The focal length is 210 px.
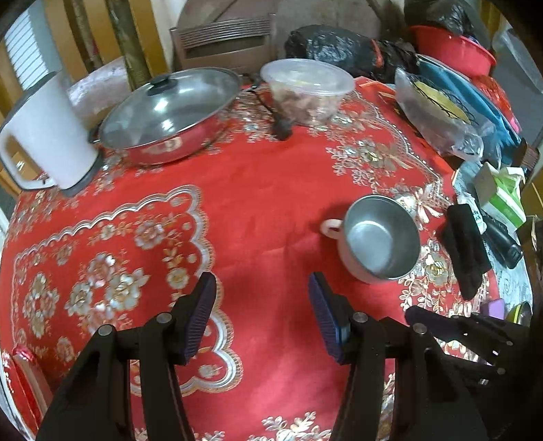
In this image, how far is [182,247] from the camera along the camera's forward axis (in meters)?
0.248

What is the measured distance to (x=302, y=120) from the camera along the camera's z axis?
34.8 centimetres

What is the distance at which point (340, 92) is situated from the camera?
0.922 feet

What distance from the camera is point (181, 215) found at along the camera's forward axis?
27.0cm

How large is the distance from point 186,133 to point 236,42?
63.6 centimetres

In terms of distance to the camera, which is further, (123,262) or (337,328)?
(123,262)

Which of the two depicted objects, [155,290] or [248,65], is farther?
[248,65]

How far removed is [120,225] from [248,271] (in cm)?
20.8

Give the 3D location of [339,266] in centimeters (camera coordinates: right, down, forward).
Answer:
(8.0, 5.4, 23.8)

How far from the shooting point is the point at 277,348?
19.4 cm

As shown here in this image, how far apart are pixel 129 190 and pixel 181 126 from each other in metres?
0.161

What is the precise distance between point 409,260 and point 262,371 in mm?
202

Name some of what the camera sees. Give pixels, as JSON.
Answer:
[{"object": "green-and-white carton", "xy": [506, 199]}, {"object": "red basin", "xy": [455, 48]}]

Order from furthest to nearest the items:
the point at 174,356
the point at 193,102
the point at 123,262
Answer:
1. the point at 193,102
2. the point at 123,262
3. the point at 174,356

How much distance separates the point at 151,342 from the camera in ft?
0.192

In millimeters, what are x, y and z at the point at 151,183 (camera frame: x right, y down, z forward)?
(-192, -61, 299)

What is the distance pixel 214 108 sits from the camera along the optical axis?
0.332m

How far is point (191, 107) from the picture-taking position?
35.3 centimetres
